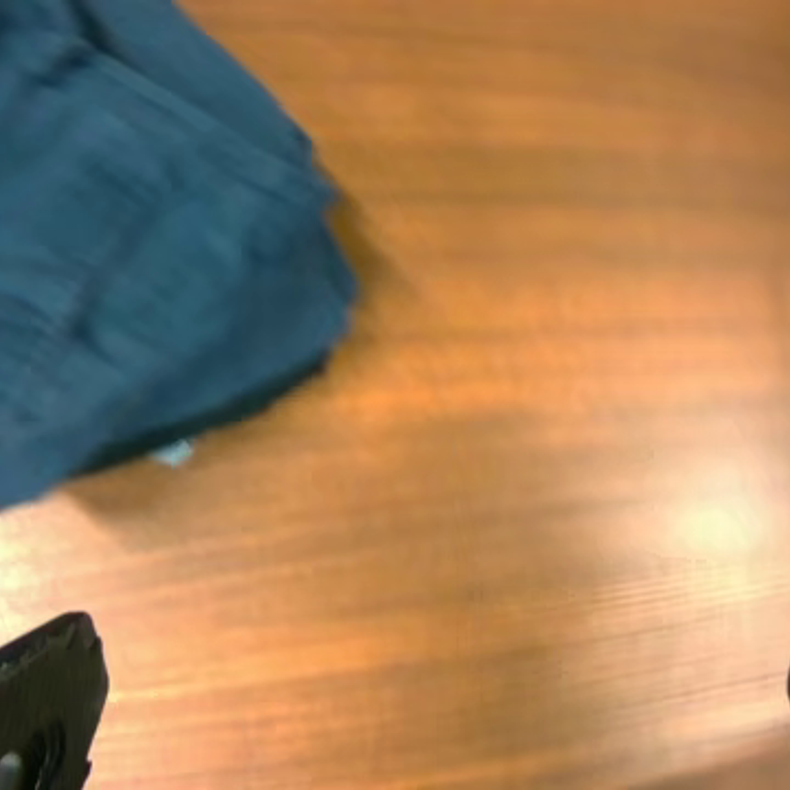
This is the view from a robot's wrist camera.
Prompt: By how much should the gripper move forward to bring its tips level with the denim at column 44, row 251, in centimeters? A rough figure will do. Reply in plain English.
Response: Ignoring sideways offset, the denim at column 44, row 251 is ahead of the fingertips along the gripper's pointing direction by 22 centimeters.

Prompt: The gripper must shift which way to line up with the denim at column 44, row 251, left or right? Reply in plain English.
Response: The lateral correction needed for the denim at column 44, row 251 is to the left.

